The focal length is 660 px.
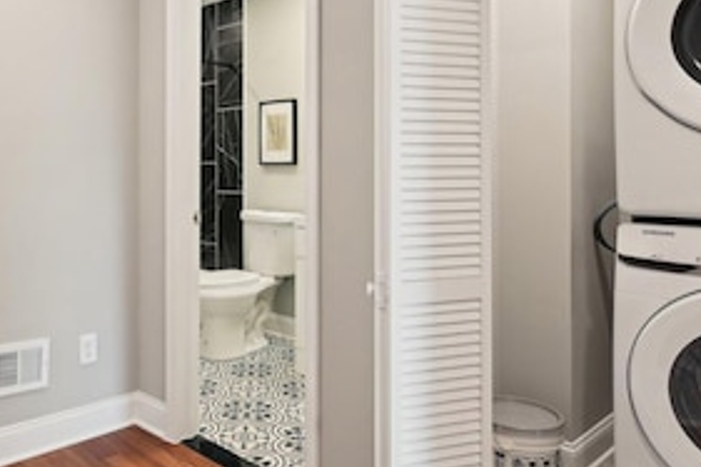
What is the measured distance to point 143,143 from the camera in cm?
285

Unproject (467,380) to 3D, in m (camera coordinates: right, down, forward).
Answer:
(0.28, 0.38, 1.90)

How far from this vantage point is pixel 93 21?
263 centimetres

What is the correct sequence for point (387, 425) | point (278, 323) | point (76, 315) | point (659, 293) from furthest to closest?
point (278, 323) → point (76, 315) → point (659, 293) → point (387, 425)

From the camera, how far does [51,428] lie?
263 centimetres

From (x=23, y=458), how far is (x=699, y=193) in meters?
2.50

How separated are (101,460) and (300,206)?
2.13 m

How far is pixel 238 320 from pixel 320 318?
1882 millimetres

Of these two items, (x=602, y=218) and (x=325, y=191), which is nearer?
(x=325, y=191)

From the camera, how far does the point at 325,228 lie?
2.20 metres

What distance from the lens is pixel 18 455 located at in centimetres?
252

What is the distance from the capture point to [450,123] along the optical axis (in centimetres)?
180

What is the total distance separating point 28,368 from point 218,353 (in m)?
1.50

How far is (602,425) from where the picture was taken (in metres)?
3.03

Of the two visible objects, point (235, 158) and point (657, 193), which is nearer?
point (657, 193)

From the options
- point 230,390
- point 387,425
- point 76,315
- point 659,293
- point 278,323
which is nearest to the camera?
point 387,425

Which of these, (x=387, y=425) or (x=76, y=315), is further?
(x=76, y=315)

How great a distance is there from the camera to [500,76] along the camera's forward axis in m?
2.83

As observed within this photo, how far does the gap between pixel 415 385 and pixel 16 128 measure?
178 cm

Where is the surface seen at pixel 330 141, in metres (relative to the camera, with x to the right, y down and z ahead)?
(-0.08, -0.31, 2.16)

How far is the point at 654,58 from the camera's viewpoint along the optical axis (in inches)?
81.6

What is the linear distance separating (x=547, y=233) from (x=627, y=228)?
25.0 inches

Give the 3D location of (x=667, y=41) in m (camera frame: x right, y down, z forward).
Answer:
(0.87, -0.56, 2.05)
